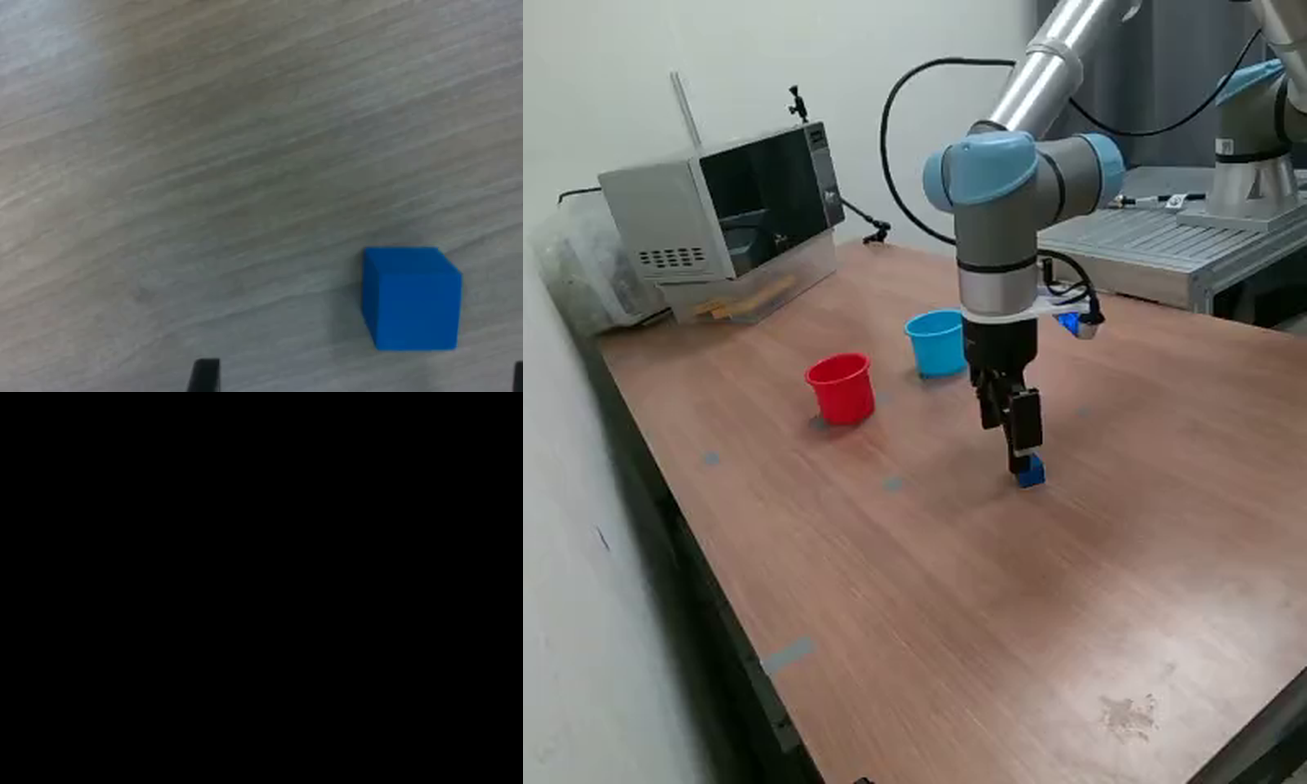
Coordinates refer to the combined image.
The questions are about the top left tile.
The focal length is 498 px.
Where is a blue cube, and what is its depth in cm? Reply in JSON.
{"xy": [411, 299], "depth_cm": 15.5}
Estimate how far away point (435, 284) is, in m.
0.153
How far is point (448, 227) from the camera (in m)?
0.175
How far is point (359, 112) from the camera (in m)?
0.167
